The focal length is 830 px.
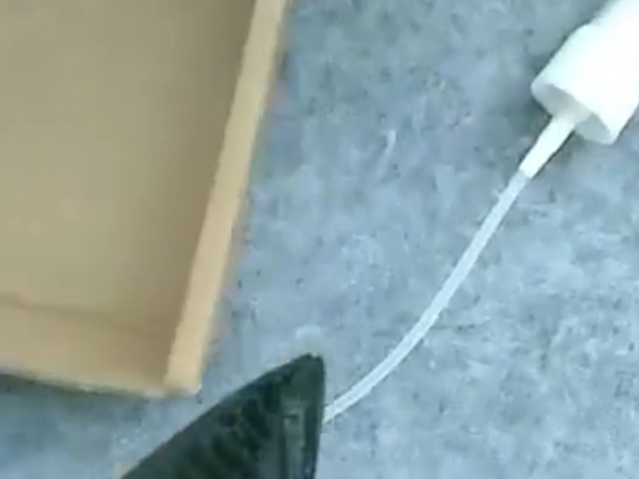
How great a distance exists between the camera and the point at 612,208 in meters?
0.20

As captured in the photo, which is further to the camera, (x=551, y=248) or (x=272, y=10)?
(x=551, y=248)

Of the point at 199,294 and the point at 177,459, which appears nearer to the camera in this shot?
the point at 177,459

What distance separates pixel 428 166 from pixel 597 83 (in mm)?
44

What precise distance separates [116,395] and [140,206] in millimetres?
46

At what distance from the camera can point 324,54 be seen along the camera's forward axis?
0.655 feet

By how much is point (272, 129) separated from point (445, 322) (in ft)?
0.21

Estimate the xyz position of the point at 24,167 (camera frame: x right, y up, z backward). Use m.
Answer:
(-0.069, 0.017, -0.203)

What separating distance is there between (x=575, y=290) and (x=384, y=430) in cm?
5.8

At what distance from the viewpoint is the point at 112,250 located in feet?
0.67

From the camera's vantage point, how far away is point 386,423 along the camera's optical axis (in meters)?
0.20

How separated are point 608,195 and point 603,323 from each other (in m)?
0.03

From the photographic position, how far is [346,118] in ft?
0.66

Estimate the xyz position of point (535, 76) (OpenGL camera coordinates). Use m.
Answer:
(0.053, 0.040, -0.198)

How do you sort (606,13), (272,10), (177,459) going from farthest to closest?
(606,13) > (272,10) > (177,459)

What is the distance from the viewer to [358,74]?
0.20 meters

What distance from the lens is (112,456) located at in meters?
0.21

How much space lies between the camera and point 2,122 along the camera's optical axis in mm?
202

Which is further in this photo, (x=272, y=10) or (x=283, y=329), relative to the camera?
(x=283, y=329)

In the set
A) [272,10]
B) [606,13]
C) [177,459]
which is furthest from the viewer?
[606,13]

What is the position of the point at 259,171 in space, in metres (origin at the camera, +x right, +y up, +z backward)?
(-0.014, 0.016, -0.201)

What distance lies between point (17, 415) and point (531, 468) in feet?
0.41

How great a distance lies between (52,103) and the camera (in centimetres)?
20.2
